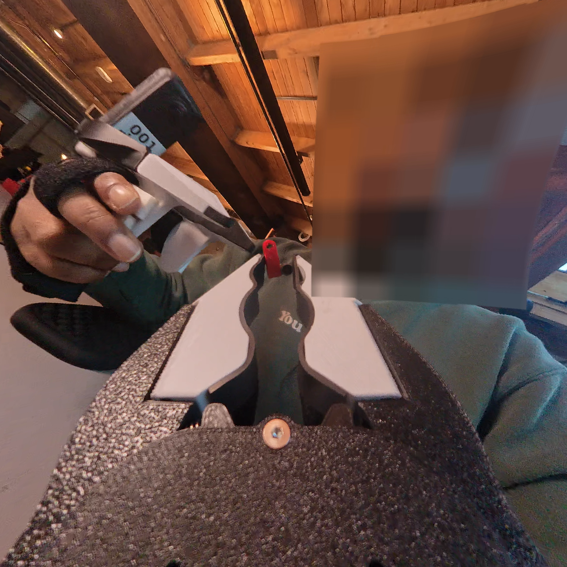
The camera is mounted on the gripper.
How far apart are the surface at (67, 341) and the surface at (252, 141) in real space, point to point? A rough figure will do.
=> Around 448cm.
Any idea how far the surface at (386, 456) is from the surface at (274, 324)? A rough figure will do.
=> Around 26cm.
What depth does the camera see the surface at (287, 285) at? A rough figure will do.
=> Around 35cm.
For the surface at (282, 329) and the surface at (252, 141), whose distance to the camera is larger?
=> The surface at (252, 141).
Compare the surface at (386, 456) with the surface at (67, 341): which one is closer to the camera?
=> The surface at (386, 456).
